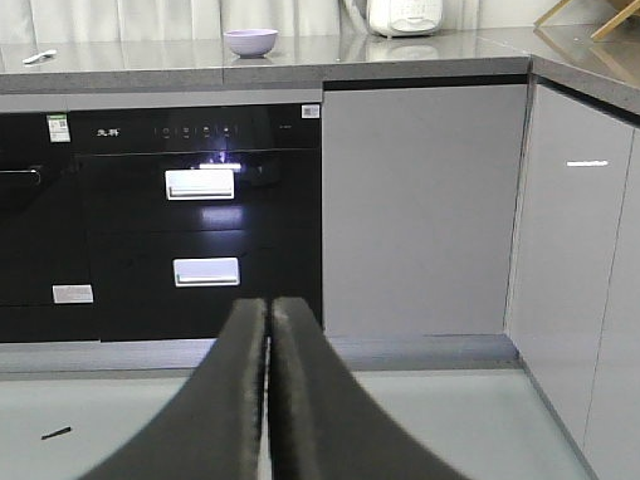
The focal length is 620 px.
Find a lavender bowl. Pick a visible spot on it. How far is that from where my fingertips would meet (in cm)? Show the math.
Where the fingertips would meet: at (271, 344), depth ≈ 12.0 cm
Lavender bowl: at (248, 42), depth ≈ 153.6 cm
Forward = object depth - fingertip depth = 153.6 - 12.0 = 141.6 cm
Right of the fingertips ≈ -5.5 cm
Down from the fingertips ≈ -39.2 cm
Total distance = sqrt(forward^2 + right^2 + down^2) = sqrt(141.6^2 + (-5.5)^2 + (-39.2)^2) = 147.0 cm
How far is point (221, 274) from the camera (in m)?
1.597
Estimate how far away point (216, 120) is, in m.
1.425
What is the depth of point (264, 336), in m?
0.100
